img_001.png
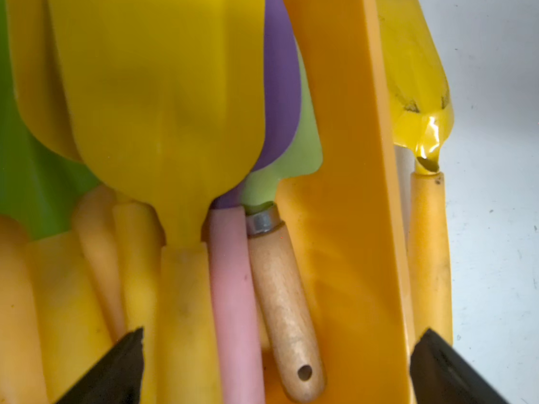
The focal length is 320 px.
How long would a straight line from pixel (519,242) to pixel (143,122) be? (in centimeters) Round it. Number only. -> 27
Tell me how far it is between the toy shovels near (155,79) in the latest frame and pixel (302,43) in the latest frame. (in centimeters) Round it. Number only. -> 6
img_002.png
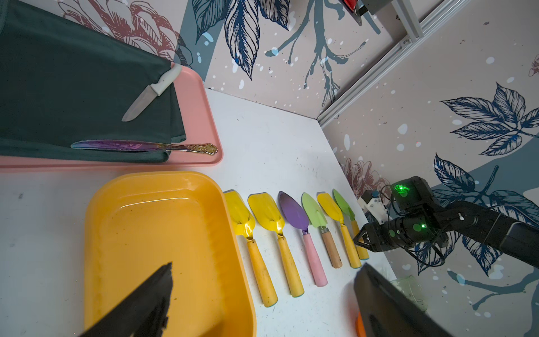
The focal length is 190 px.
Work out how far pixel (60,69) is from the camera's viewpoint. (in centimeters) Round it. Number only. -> 30
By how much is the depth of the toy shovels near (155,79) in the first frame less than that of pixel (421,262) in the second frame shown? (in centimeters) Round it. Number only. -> 52
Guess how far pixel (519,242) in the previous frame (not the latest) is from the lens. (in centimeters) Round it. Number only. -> 24
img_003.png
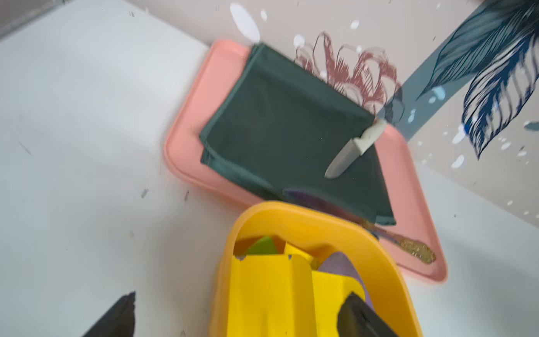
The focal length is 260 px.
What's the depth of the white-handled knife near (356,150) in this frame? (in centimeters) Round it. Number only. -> 41
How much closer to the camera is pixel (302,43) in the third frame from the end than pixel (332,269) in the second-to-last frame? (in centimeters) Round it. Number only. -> 32
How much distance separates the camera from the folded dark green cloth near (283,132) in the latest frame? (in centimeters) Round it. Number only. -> 35
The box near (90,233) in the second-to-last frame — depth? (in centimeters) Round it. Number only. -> 19
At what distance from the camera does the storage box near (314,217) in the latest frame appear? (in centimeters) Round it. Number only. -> 22
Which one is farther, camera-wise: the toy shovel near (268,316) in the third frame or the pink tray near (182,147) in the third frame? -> pink tray
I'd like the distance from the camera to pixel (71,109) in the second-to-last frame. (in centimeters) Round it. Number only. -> 28
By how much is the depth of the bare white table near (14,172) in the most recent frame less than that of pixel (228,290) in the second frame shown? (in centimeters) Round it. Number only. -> 9
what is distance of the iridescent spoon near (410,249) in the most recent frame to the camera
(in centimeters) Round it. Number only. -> 36
